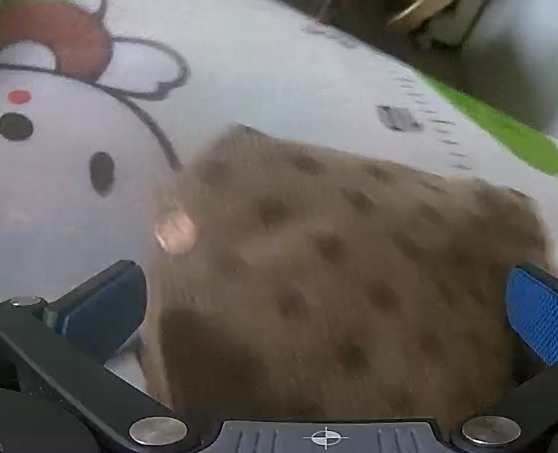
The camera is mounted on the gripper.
Of pixel x=132, y=120 and pixel x=94, y=429, the more remote from the camera is pixel x=132, y=120.
For pixel x=206, y=100 versus pixel x=20, y=328, closer to the camera is pixel x=20, y=328.
Seen from the camera, pixel x=137, y=441 lies at a depth of 0.066 m.
In camera coordinates, pixel x=246, y=123 has a depth of 0.309 m.
As far as I can tell, pixel x=35, y=73 is 0.274 m from the camera.
A straight line from pixel x=94, y=429 to pixel x=246, y=123 would be 0.254 m long.
From pixel x=132, y=120 to pixel x=206, y=100 it is 0.048 m.
